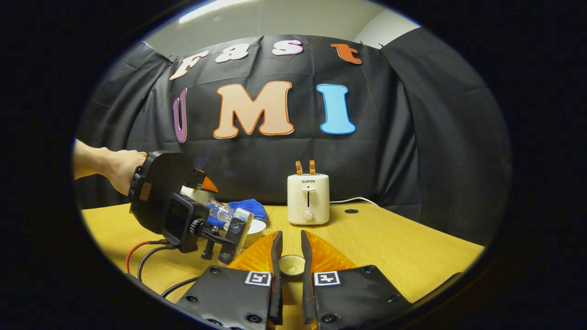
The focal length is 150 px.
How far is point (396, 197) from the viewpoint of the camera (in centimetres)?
61.3

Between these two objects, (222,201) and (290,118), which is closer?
(290,118)

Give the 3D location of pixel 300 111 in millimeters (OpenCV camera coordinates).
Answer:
(30, -295, 615)

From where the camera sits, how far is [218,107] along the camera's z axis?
588 mm

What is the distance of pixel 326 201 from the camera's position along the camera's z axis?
402 mm

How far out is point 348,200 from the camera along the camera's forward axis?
0.638 metres

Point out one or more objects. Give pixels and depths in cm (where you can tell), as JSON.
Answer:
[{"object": "bottle", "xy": [220, 211]}, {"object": "small round teacup lid", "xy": [291, 265], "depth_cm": 9.3}, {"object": "cream toaster", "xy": [308, 198], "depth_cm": 39.9}, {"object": "blue cloth", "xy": [250, 207], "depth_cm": 47.4}, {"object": "wooden table", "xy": [394, 247], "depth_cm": 20.6}]

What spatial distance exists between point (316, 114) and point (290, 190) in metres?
0.421

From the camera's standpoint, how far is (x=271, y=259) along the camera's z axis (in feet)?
0.275

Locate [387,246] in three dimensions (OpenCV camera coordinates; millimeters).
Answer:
(197, 187, 219)

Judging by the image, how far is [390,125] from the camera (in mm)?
588

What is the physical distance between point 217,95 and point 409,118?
1003 mm

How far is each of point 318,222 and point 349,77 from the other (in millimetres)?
813

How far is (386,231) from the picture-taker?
0.960 ft

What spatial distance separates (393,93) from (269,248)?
92.9 centimetres

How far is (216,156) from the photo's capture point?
24.11 inches

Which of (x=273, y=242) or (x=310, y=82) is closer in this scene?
(x=273, y=242)

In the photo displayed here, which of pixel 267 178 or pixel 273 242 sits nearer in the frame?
pixel 273 242
